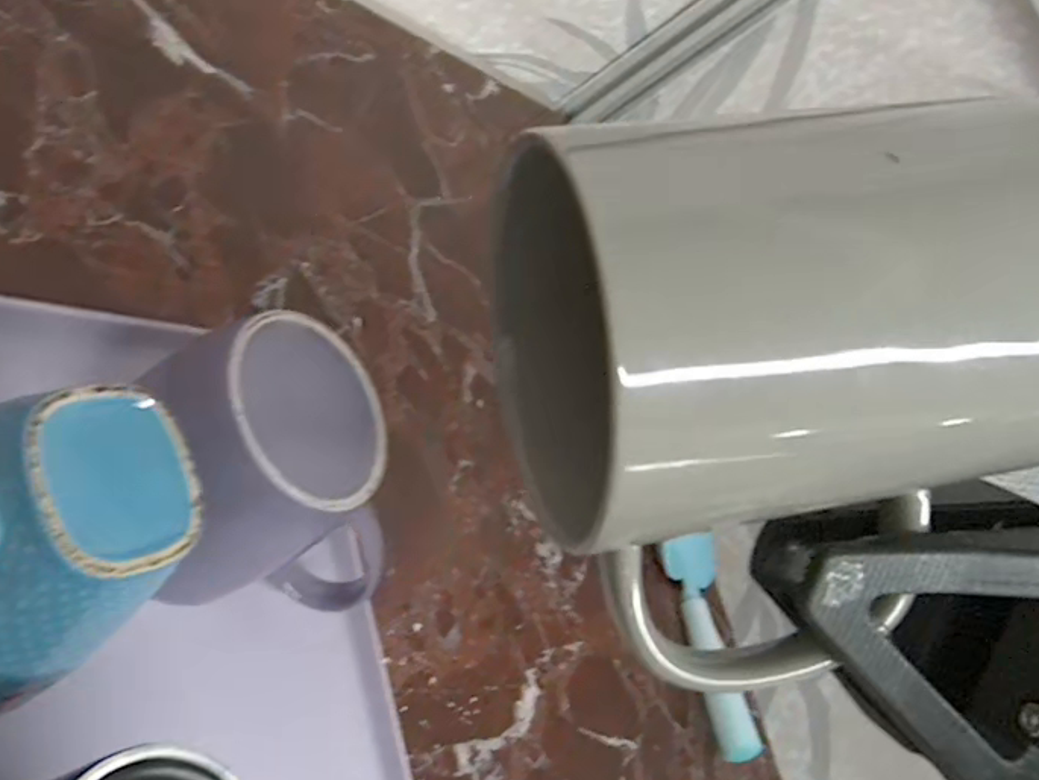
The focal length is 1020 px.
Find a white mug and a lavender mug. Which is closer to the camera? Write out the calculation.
White mug: pixel (844, 307), depth ≈ 17.9 cm
Lavender mug: pixel (267, 396), depth ≈ 35.5 cm
Depths: 17.9 < 35.5
Closer: white mug
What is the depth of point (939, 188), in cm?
18.6
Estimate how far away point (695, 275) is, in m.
0.175
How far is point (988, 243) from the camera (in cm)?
18.4
